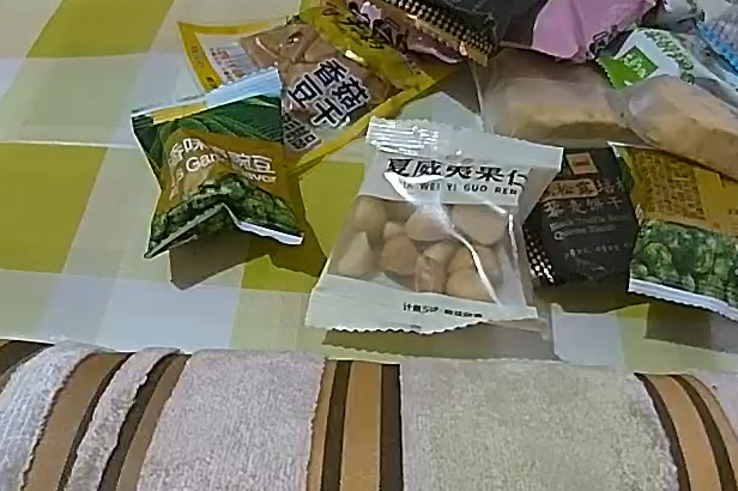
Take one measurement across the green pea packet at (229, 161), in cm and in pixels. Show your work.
Physical size ~ 4.2 cm
Opposite edges: (153, 169), (288, 155)
Size in pixels = sqrt((288 - 153)**2 + (169 - 155)**2) = 136 px
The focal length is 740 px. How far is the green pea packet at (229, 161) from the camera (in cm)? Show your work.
Depth = focal length * physical size / size in pixels = 740 * 4.2 / 136 = 22.9 cm
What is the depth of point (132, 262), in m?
0.214
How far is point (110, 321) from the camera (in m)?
0.203
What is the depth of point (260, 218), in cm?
20.8
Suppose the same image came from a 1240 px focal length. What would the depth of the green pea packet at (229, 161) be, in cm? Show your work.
Depth = focal length * physical size / size in pixels = 1240 * 4.2 / 136 = 38.3 cm
